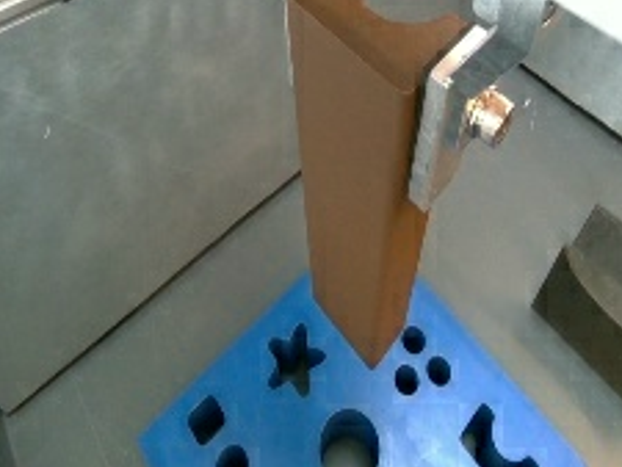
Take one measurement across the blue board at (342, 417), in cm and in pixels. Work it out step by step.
True span ≈ 27.5 cm
Edge pixels: (161, 417), (540, 417)
Apparent span = 540 - 161 = 379 px
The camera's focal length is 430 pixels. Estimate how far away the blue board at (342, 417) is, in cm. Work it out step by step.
Distance from the camera = focal length * true span / apparent span = 430 * 27.5 / 379 = 31.2 cm
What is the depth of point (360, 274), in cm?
17.8
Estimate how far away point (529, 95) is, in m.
0.563
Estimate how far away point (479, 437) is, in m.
0.337
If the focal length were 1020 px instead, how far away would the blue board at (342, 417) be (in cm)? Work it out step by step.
Distance from the camera = focal length * true span / apparent span = 1020 * 27.5 / 379 = 74.0 cm
